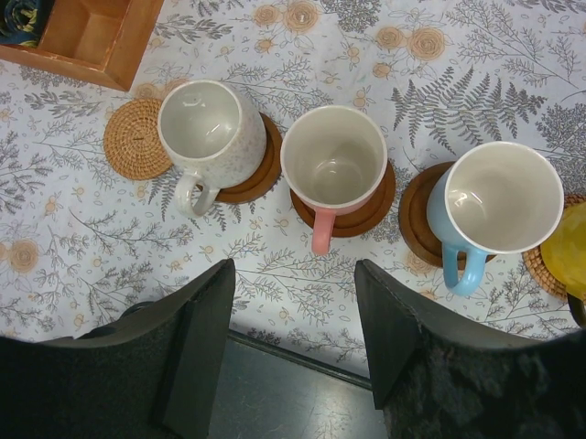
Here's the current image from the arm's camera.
> which one closer to gripper, the yellow cup located at (564, 247) or the bare tan coaster located at (137, 155)? Format: JSON
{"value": "yellow cup"}
> Which way is the pink-handled cup located at (334, 159) from the gripper, left or right? Format: JSON
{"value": "right"}
> Is the tool tip left of the light blue cup located at (497, 203)? Format: JSON
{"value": true}
> How far ahead along the tool axis is the pink-handled cup located at (334, 159) from the TCP? In centimeters, please. Roughly is fine. Format: JSON
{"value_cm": 21}
